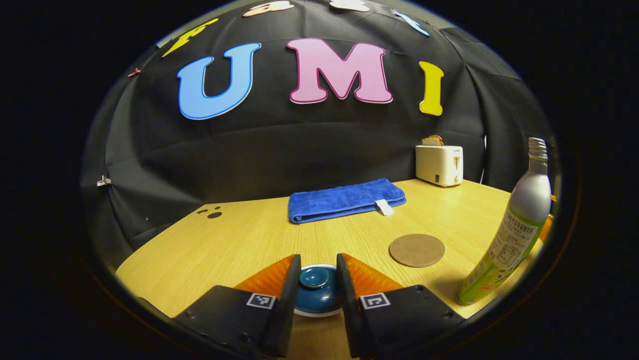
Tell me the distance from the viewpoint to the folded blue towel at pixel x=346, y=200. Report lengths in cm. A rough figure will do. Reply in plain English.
The distance between the lens and the folded blue towel at pixel x=346, y=200 is 45 cm.
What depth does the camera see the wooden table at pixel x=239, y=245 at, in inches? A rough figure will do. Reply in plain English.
The wooden table at pixel x=239, y=245 appears at a camera distance of 11 in.
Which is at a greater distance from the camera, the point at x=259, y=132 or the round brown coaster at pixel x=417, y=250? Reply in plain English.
Seen from the camera, of the point at x=259, y=132 and the round brown coaster at pixel x=417, y=250 the further one is the point at x=259, y=132.
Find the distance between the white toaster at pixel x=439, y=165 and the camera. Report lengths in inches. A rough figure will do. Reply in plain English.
The white toaster at pixel x=439, y=165 has a depth from the camera of 19 in.
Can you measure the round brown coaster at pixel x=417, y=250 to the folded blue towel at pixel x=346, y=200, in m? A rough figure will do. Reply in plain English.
The actual distance between the round brown coaster at pixel x=417, y=250 and the folded blue towel at pixel x=346, y=200 is close to 0.27 m.
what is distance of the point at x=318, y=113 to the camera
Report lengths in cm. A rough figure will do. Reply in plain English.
From the viewpoint of this photo, the point at x=318, y=113 is 48 cm away.
